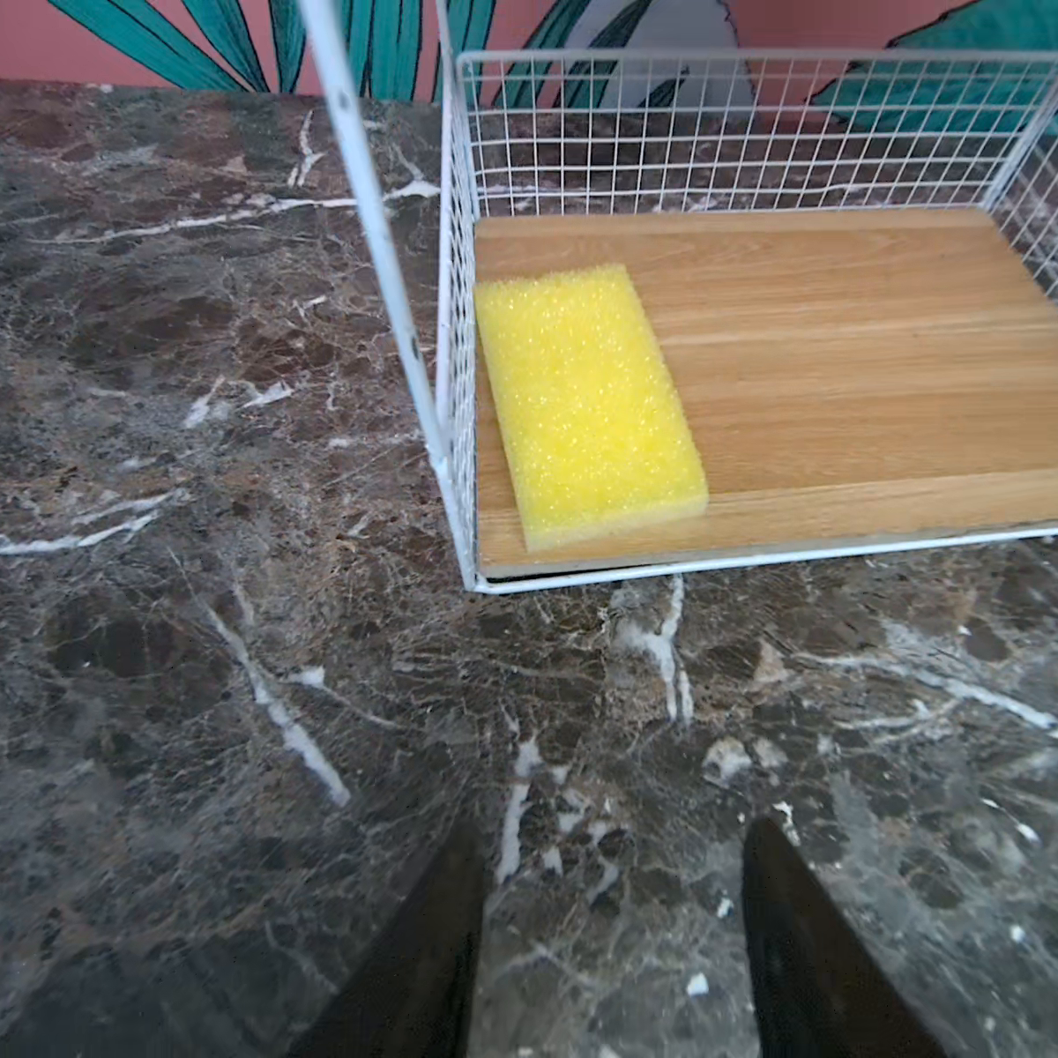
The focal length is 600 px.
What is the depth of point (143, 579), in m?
0.22
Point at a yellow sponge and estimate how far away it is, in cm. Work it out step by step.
Location: (603, 460)
Endpoints: (499, 419), (671, 380)
Size in the image = √((671 - 499)² + (419 - 380)²) = 176 px
Real size ≈ 6.9 cm
Distance = focal length × real size / size in the image = 600 × 6.9 / 176 = 23.5 cm
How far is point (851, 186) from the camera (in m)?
0.36
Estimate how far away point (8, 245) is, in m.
0.30
